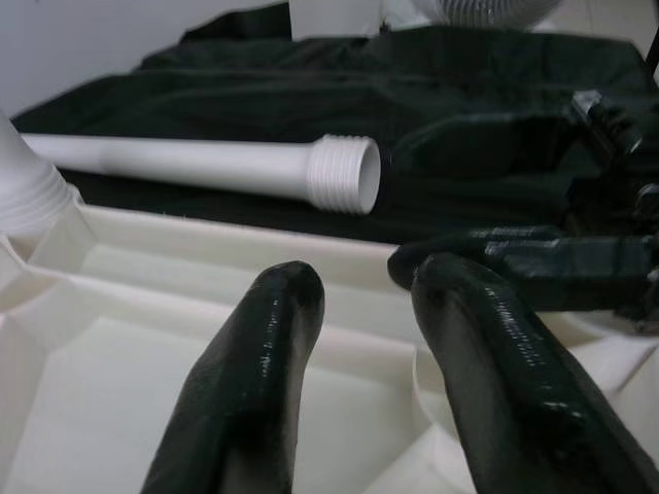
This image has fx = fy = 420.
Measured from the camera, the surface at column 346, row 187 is twenty-six centimetres away.
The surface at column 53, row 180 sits twenty-four centimetres from the camera.
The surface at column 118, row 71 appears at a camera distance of fifty-three centimetres.
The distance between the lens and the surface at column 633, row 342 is fifteen centimetres.
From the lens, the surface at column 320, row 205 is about twenty-eight centimetres away.
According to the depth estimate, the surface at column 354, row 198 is twenty-six centimetres from the camera.
